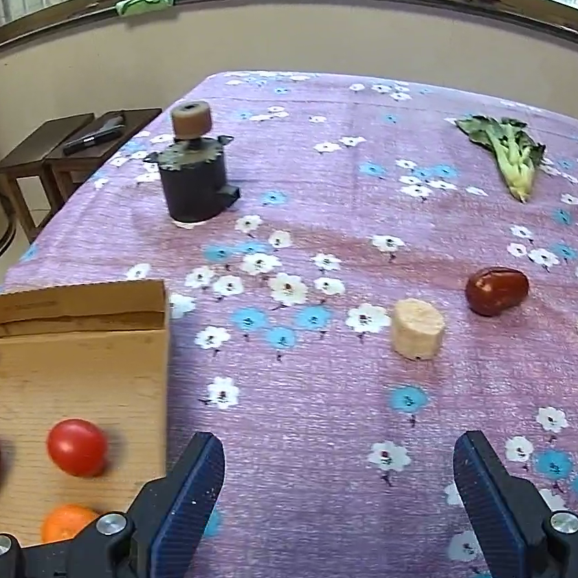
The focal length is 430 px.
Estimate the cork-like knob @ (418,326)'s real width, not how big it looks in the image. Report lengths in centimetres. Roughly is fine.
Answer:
3 centimetres
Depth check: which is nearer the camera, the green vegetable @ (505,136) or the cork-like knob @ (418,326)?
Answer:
The cork-like knob
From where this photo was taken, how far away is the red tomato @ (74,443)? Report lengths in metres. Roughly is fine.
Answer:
0.17 metres
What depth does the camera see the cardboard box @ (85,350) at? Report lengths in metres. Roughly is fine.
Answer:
0.24 metres
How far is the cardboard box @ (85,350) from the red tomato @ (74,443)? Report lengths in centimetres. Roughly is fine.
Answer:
8 centimetres
